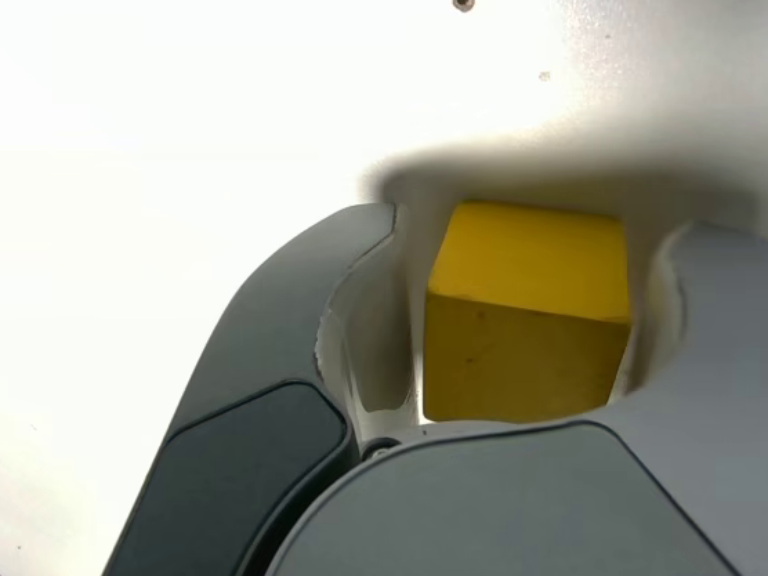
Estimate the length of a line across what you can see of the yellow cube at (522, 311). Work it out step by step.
Real span ≈ 3.9 cm
Edge pixels: (426, 310), (629, 314)
Span in pixels = √((629 - 426)² + (314 - 310)²) = 203 px
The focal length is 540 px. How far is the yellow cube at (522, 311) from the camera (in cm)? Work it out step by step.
Depth = focal length · real span / span in pixels = 540 · 3.9 / 203 = 10.4 cm
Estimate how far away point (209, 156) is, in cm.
15.1
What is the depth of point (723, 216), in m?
0.12
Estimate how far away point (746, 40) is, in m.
0.10
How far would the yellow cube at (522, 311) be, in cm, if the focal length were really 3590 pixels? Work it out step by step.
Depth = focal length · real span / span in pixels = 3590 · 3.9 / 203 = 69.0 cm
